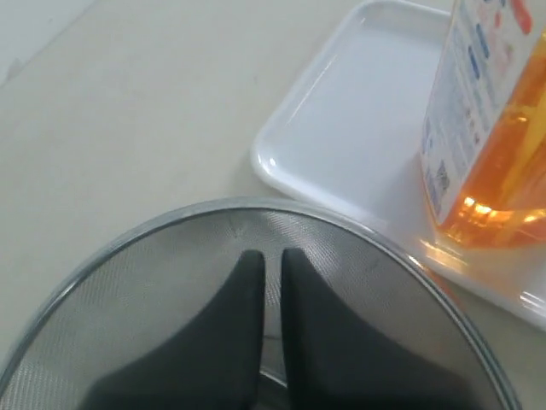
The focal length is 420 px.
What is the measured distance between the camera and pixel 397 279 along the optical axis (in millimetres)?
188

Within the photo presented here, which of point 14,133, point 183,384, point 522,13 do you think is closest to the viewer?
point 183,384

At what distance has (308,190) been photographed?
28.5cm

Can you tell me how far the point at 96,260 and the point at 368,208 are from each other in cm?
16.2

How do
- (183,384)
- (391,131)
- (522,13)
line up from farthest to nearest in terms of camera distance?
(391,131) → (522,13) → (183,384)

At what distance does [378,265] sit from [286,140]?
14.2 centimetres

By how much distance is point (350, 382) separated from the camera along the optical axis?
6.3cm

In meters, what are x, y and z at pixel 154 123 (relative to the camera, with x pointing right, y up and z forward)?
(-0.095, 0.051, 0.342)

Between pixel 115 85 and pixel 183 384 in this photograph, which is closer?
pixel 183 384

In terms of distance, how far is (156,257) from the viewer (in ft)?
0.682

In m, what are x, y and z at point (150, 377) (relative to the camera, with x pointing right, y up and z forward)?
(-0.018, -0.029, 0.063)

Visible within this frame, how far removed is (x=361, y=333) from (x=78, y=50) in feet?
1.354

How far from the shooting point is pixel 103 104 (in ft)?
1.189

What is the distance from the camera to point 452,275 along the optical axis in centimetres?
24.1

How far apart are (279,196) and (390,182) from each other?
0.075 m

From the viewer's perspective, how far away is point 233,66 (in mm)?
357

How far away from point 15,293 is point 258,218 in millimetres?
197

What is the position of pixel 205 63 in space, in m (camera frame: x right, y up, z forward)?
(-0.057, 0.106, 0.365)

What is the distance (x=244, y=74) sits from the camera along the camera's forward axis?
35.0 centimetres

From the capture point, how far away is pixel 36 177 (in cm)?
33.7

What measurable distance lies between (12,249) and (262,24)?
270 mm

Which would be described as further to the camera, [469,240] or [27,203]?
[27,203]
